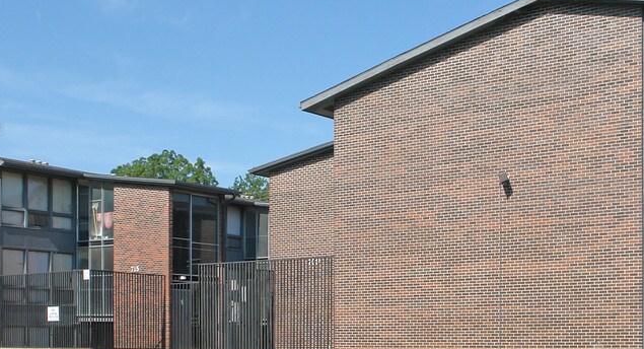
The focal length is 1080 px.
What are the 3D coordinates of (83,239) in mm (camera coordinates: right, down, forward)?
(-7933, 2187, 36435)

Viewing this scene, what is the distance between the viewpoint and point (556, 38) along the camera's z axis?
21.2 metres

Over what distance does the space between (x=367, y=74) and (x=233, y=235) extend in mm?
13834

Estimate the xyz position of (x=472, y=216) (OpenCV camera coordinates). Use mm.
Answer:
(3109, 872, 22183)

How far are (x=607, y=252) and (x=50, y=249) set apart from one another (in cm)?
2108

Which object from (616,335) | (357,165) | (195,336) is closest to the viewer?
(616,335)

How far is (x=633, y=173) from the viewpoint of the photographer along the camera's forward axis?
65.5 ft

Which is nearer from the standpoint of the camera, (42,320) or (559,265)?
(559,265)

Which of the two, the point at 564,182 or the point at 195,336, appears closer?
the point at 564,182

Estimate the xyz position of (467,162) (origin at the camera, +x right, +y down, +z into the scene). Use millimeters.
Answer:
(3027, -243, 22372)

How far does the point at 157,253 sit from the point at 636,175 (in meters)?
17.0

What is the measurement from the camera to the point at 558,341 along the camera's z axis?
2070 cm

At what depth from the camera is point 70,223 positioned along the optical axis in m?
36.6

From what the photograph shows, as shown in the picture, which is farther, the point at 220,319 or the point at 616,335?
the point at 220,319

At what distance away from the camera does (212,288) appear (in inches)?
1092

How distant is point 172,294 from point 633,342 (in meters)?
16.1

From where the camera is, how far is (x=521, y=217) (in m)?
21.4

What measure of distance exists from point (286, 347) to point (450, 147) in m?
6.71

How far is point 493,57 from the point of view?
22.1 metres

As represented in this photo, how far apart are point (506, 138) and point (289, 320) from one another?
294 inches

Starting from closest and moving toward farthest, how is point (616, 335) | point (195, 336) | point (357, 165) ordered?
point (616, 335) < point (357, 165) < point (195, 336)

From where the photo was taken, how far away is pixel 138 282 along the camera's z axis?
1249 inches

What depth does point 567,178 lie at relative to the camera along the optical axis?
68.1ft
